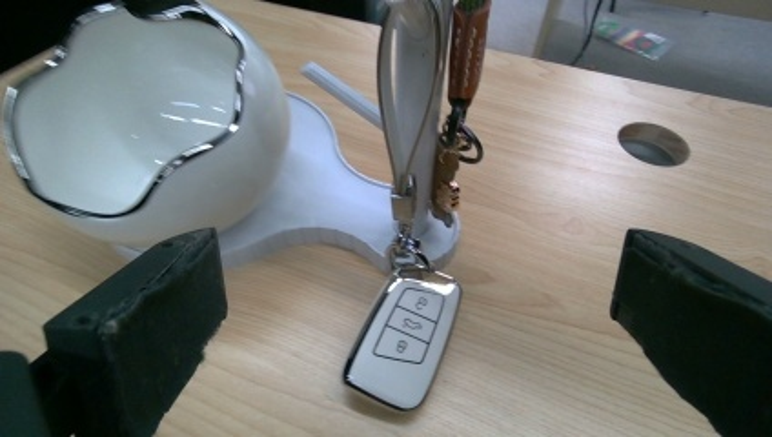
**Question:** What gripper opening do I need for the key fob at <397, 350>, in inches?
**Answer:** about 1.5 inches

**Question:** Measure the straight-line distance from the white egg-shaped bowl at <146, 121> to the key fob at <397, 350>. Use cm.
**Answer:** about 20.7 centimetres

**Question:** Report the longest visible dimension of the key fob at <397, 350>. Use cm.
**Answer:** about 6.5 centimetres

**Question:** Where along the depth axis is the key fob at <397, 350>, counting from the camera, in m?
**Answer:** about 0.178 metres

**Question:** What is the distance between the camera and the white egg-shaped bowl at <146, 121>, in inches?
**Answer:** about 9.6 inches

